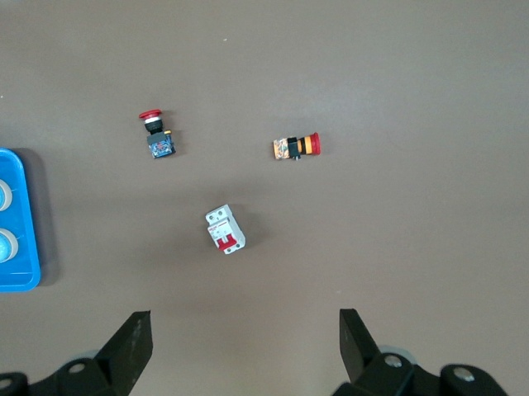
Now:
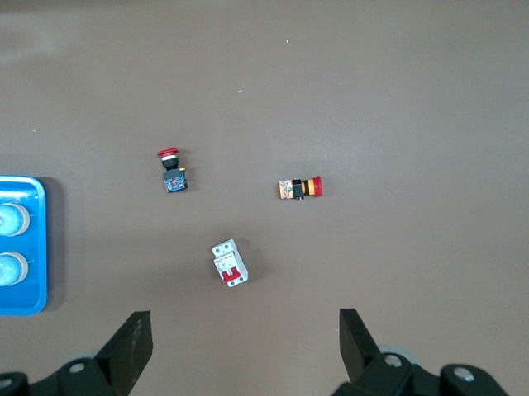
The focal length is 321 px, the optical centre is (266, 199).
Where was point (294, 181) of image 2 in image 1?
[290, 140]
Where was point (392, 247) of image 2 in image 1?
[396, 205]
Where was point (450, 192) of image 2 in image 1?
[459, 144]
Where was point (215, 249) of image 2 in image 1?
[208, 216]
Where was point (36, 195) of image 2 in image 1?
[14, 168]
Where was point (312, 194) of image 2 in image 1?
[309, 152]
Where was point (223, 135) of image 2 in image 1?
[210, 92]
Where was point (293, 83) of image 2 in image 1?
[285, 28]
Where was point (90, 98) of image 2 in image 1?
[59, 57]
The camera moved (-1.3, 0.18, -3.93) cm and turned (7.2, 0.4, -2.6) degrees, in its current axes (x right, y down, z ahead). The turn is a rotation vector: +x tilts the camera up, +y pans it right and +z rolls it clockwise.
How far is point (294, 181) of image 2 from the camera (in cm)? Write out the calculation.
Match in image 1: (290, 140)
Lens distortion: small
Without the rotation = (290, 140) rotated by (-7.2, -0.4, 2.6) degrees = (289, 182)
Disparity in x = 289 − 294 = -5 px, too small to triangulate
Depth ≈ 58.0 cm
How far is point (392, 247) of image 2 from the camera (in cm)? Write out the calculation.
Match in image 1: (396, 205)
Lens distortion: small
Without the rotation = (396, 205) rotated by (-7.2, -0.4, 2.6) degrees = (394, 252)
Disparity in y = 252 − 247 = 5 px, too small to triangulate
Depth ≈ 60.7 cm
